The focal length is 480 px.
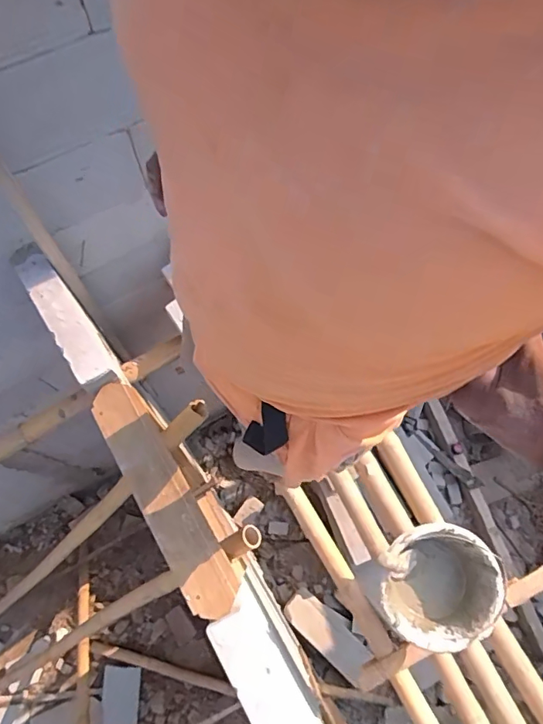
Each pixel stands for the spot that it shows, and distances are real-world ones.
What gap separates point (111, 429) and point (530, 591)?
1.149 m

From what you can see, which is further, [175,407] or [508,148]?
[175,407]

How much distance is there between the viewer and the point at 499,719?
1.213 meters

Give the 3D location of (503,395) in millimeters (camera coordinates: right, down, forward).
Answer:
(149, 22, 311)

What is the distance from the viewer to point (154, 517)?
104.4cm

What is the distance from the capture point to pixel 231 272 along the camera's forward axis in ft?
0.905

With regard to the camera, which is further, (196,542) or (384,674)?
(384,674)

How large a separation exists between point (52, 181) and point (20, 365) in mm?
1045

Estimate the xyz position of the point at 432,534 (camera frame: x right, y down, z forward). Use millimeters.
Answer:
(380, 407, 1147)

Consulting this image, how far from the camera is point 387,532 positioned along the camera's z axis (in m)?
1.288

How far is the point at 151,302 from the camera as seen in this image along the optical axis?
167.3cm

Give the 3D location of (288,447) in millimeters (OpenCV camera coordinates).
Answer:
(17, 85, 483)

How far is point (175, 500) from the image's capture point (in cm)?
105.7

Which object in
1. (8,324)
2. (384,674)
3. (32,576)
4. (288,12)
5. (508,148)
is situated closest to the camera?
(508,148)

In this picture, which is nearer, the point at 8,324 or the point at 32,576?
the point at 8,324

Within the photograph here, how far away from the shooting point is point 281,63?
0.165m

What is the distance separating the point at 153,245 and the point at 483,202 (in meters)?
1.592

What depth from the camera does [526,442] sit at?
0.307m

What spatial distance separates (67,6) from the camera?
79.8cm

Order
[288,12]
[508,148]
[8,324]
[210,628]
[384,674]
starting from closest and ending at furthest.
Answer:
[508,148] → [288,12] → [210,628] → [384,674] → [8,324]

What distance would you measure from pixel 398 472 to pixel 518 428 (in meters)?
1.047

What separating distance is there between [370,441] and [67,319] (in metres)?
0.899

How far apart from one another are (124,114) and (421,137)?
42.63 inches
